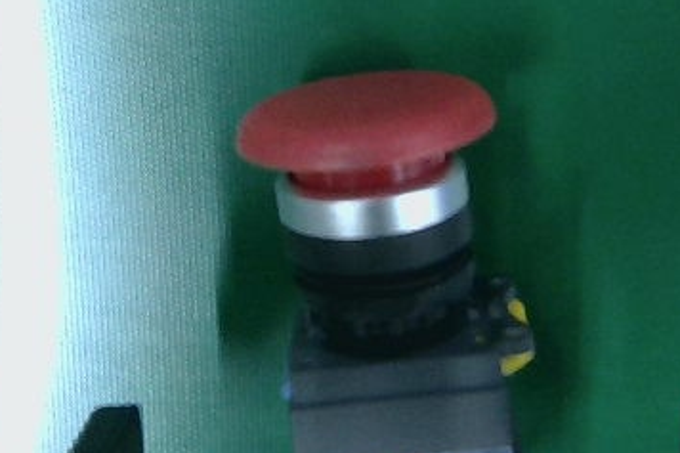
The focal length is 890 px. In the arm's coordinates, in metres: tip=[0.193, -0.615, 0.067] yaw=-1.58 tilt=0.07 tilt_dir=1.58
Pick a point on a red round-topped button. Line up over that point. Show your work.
Red round-topped button: pixel (369, 130)
Where the gripper would land: (407, 421)
Offset right in the picture ≈ -0.005 m
Offset up in the picture ≈ 0.057 m
Picture right, in the arm's axes = (cos(yaw), sin(yaw)) = (cos(-1.58), sin(-1.58)) = (-0.009, -1.000)
Picture up, in the arm's axes = (-sin(yaw), cos(yaw)) = (1.000, -0.009)
Move = offset right × picture right + offset up × picture up = -0.005 × (-0.009, -1.000) + 0.057 × (1.000, -0.009) = (0.057, 0.004) m
Target = tip + move = (0.193, -0.615) + (0.057, 0.004) = (0.250, -0.611) m
Length of the move = √(0.057² + 0.004²) = 0.057 m
Already lined up (within 0.02 m)? 0.057 ≥ 0.02, so no
